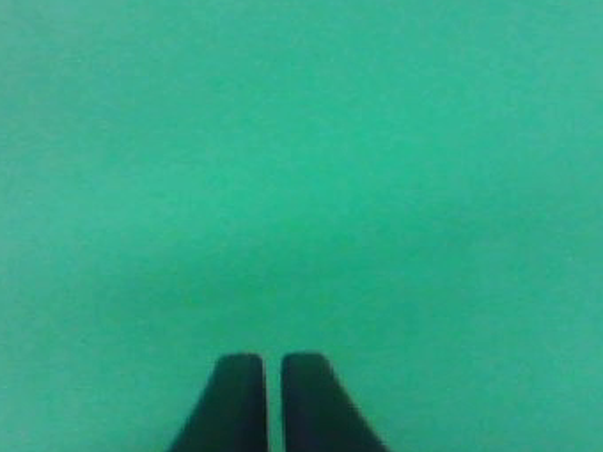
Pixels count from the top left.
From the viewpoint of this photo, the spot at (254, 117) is 22.1 cm away.
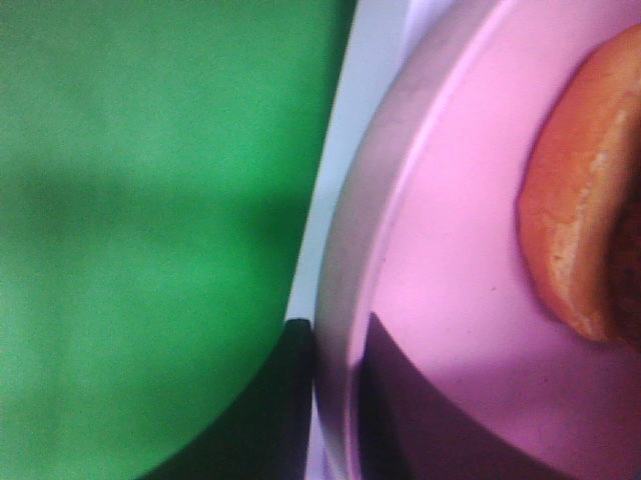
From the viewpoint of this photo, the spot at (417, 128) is 8.7 cm away.
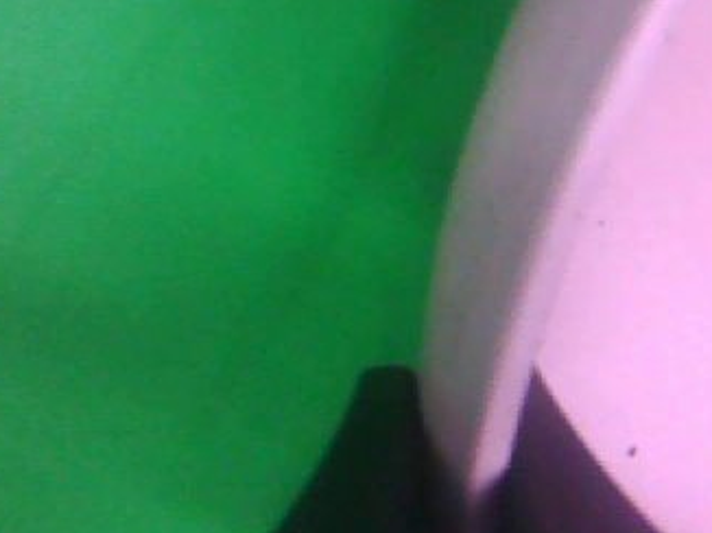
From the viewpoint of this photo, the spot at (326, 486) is 9.1 cm away.
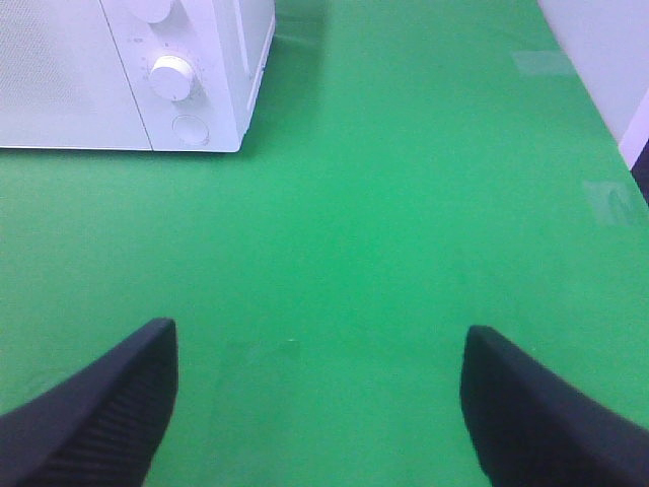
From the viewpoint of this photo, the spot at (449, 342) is 39.5 cm away.
